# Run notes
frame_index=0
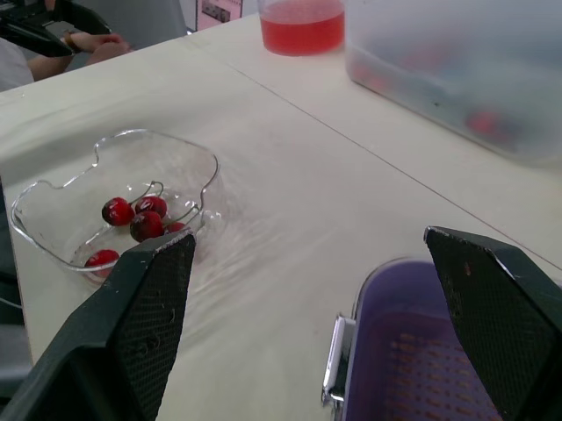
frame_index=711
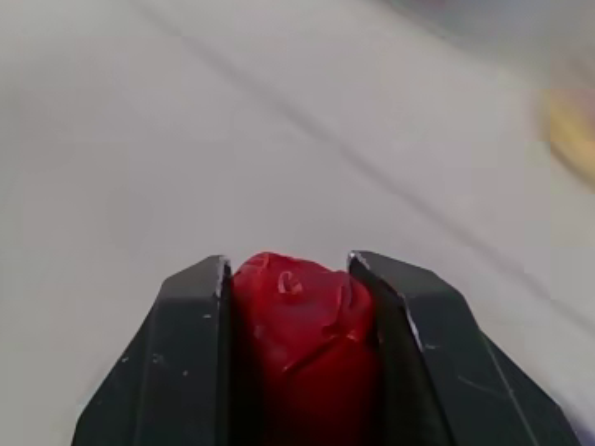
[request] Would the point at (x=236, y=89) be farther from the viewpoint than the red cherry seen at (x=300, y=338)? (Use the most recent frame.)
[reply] Yes
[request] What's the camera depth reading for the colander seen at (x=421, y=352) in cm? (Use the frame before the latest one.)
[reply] 22.8
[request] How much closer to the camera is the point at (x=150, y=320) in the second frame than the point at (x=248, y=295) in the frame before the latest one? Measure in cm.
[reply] 22.4
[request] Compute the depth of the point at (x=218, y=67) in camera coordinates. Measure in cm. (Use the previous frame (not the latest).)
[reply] 63.2
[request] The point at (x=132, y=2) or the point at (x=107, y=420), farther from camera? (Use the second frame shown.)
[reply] point at (x=132, y=2)
